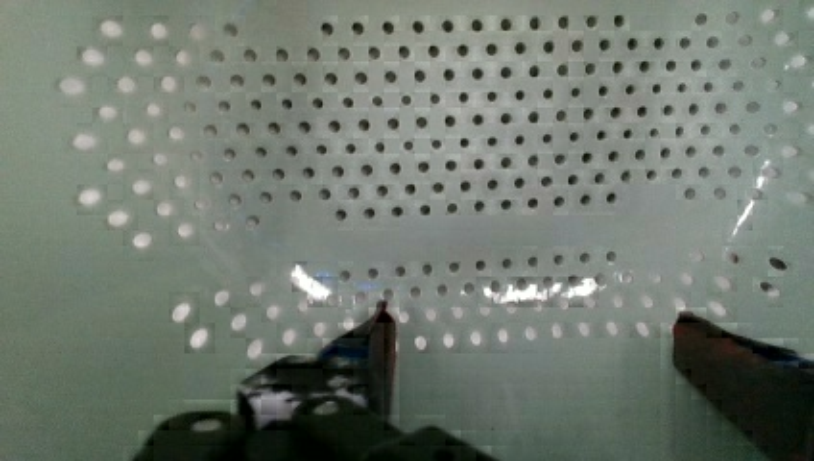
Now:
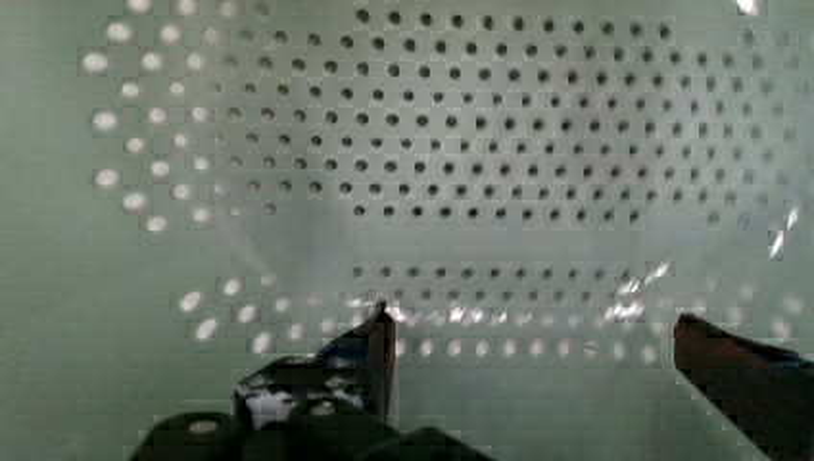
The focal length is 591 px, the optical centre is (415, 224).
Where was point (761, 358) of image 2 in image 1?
on the gripper
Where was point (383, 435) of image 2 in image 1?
on the gripper
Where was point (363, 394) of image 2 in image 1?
on the gripper
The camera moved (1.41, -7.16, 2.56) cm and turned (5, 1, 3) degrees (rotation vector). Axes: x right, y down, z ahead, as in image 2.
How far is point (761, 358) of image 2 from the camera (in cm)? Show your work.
Match in image 1: it moves with the camera, so can't triangulate
Depth: about 13.3 cm
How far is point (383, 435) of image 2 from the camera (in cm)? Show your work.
Match in image 1: it moves with the camera, so can't triangulate
Depth: about 9.5 cm
